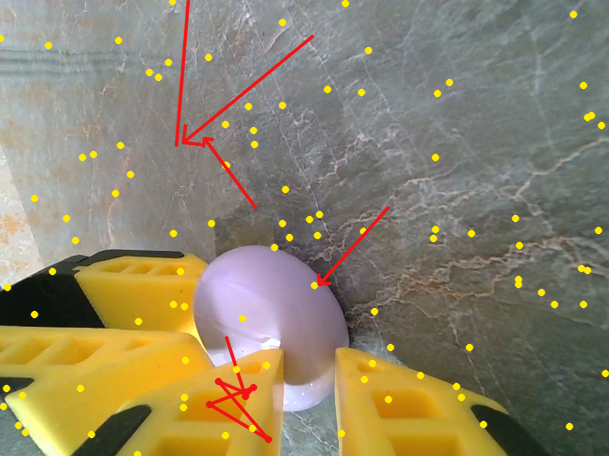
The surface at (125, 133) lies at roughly 18.5 centimeters from the camera.
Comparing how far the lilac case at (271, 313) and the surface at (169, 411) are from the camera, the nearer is the surface at (169, 411).
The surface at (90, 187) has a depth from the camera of 26.2 centimeters.
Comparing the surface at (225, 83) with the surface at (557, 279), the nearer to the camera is the surface at (557, 279).
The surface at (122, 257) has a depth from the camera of 14.5 centimeters.
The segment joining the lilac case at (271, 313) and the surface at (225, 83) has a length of 7.1 centimeters.
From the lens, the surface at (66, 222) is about 35.8 centimeters away.
